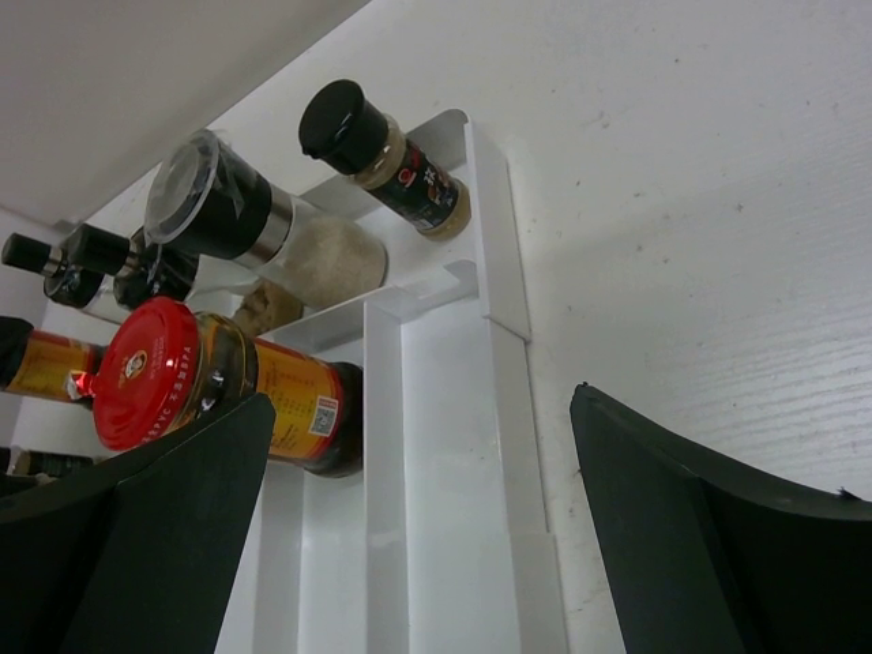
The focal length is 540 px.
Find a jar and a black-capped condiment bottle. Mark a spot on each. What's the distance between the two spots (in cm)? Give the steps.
Jar: pixel (213, 207), depth ≈ 25.6 cm
Black-capped condiment bottle: pixel (346, 132), depth ≈ 24.8 cm
Offset in the image plane ≈ 7.3 cm
Depth offset = 25.6 − 24.8 = 0.8 cm
Total distance = √(offset in the image plane² + depth offset²) = √(7.3² + 0.8²) = 7.3 cm
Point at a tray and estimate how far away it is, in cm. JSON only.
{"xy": [425, 552], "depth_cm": 27.0}
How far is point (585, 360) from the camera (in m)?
0.257
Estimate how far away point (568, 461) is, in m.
0.246
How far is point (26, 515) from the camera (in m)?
0.066
